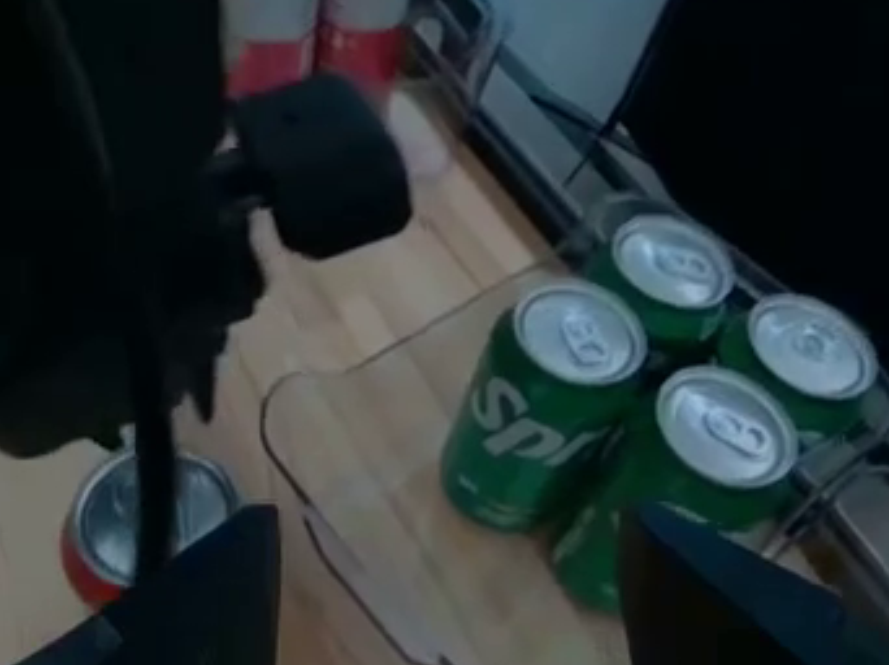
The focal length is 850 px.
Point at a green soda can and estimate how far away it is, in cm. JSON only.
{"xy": [791, 344], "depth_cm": 35.0}
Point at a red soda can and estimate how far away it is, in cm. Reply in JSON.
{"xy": [282, 6], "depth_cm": 52.3}
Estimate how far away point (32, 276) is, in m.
0.139
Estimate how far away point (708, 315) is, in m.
0.363
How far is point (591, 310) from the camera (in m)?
0.351
